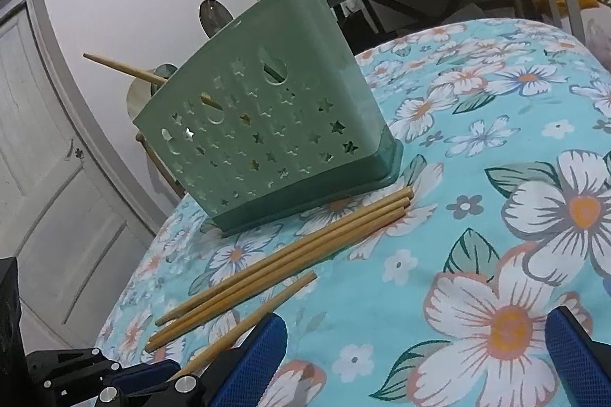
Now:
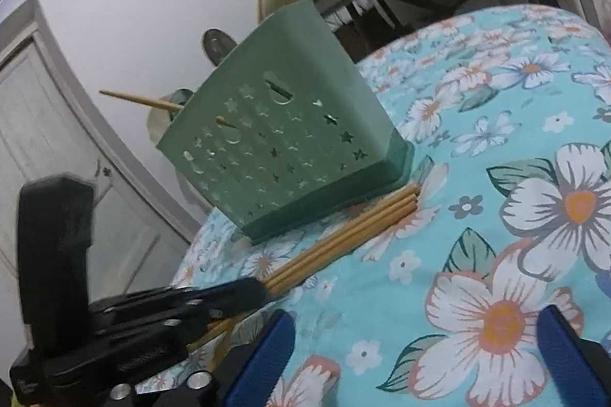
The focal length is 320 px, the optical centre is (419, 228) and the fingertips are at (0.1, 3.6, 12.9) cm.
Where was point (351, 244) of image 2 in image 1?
[340, 241]
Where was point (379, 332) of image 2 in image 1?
[372, 336]
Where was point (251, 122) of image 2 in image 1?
[237, 102]
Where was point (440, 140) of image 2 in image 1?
[432, 140]
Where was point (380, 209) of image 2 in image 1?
[373, 206]
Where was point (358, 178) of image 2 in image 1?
[344, 172]
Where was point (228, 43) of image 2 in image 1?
[225, 16]
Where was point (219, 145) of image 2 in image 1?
[199, 124]
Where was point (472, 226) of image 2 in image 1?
[473, 227]
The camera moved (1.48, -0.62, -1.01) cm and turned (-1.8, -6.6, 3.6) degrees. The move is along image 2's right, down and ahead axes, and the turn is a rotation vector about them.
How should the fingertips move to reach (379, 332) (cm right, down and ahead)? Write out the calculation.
Match in image 1: (372, 336)
Lens distortion: small
With the camera's turn undone = (372, 336) rotated by (1.8, 6.6, -3.6) degrees = (416, 326)
Shift in x = 416 − 379 = 37 px
Pixels from centre = 416 − 419 = -3 px
Depth = (focal length × move right − pixels from centre × move ahead) ÷ shift = (320 × 1.48 − (-3) × (-1.01)) ÷ 37 = (473.6 − 3.03) ÷ 37 = 470.57 ÷ 37 = 12.7 cm
Right of the camera ≈ -1.6 cm
Down from the camera ≈ 4.3 cm
From the fingertips = (right, down, depth) − fingertips = (-1.6, 4.3, 12.7) − (0.1, 3.6, 12.9) = (-1.7, 0.7, -0.2) cm
Would closing now pinch that exact spot? yes
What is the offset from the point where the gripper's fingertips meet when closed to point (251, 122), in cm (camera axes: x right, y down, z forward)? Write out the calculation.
Match in image 1: (237, 102)
Lens distortion: too large to triangulate
Estimated depth ≈ 18.6 cm
Right of the camera ≈ -11.3 cm
Down from the camera ≈ -7.2 cm
From the fingertips = (right, down, depth) − fingertips = (-11.3, -7.2, 18.6) − (0.1, 3.6, 12.9) = (-11.4, -10.8, 5.7) cm
Would closing now pinch that exact spot? no
